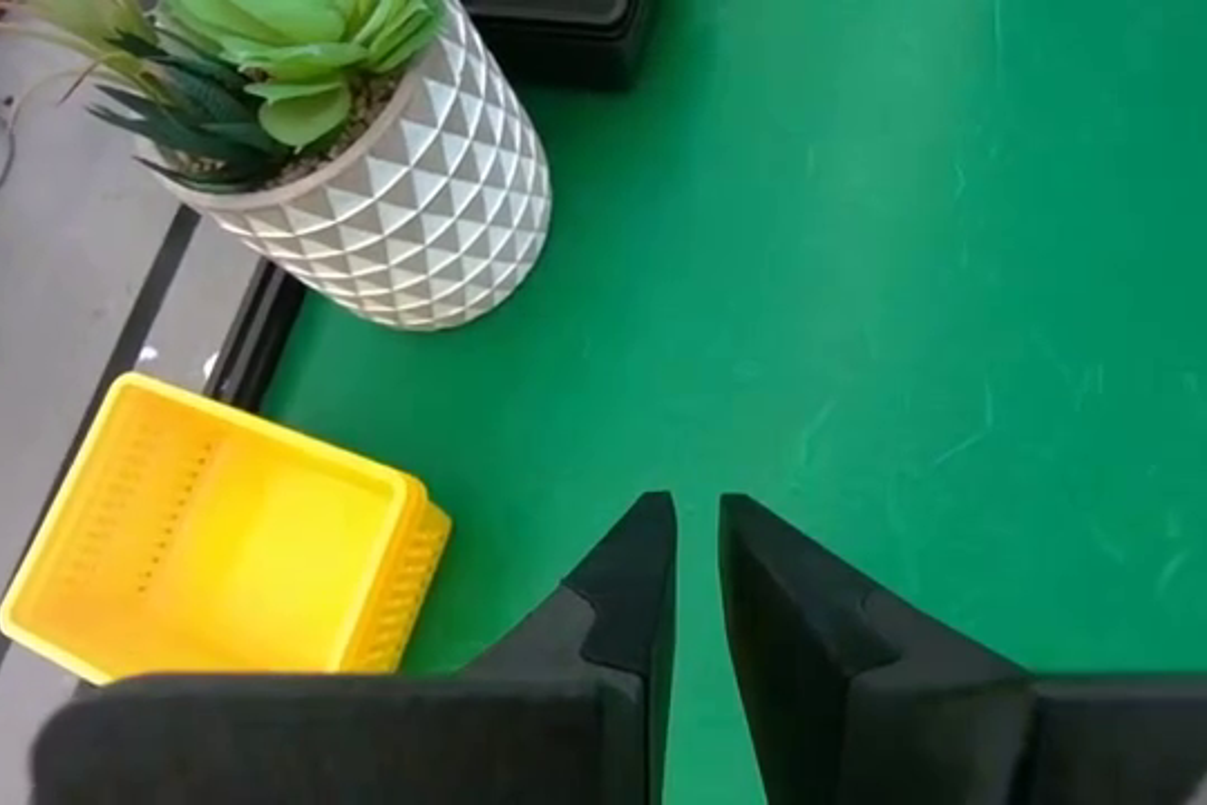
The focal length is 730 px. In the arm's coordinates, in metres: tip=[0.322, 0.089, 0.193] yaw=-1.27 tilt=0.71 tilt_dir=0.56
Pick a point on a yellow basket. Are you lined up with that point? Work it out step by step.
Yellow basket: at (235, 551)
Where the gripper would land if it went straight down: (763, 612)
Error right in the picture ≈ -0.244 m
Error up in the picture ≈ 0.029 m
Picture right, in the arm's axes = (cos(yaw), sin(yaw)) = (cos(-1.27), sin(-1.27)) = (0.296, -0.955)
Picture up, in the arm's axes = (-sin(yaw), cos(yaw)) = (0.955, 0.296)
Move = error right × picture right + error up × picture up = -0.244 × (0.296, -0.955) + 0.029 × (0.955, 0.296) = (-0.045, 0.242) m
Target = tip + move = (0.322, 0.089) + (-0.045, 0.242) = (0.277, 0.331) m
Distance to move = √((-0.045)² + 0.242²) = 0.246 m
Lined up (within 0.02 m)? 0.246 ≥ 0.02, so no
